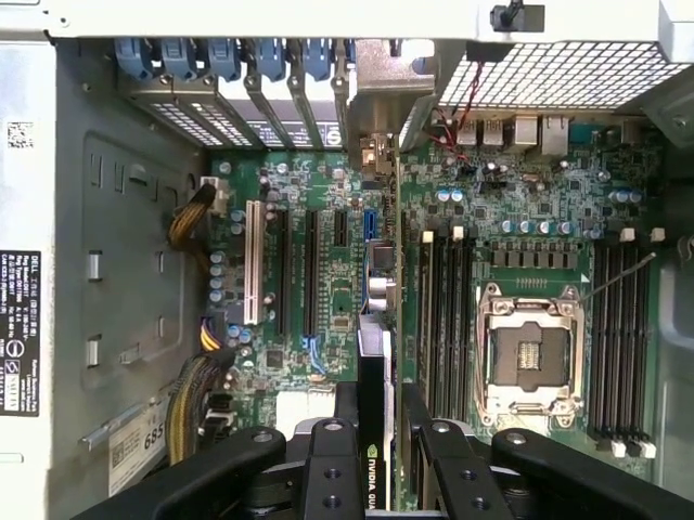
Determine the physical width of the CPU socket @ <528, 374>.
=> 75 mm
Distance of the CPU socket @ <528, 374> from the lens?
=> 303 mm
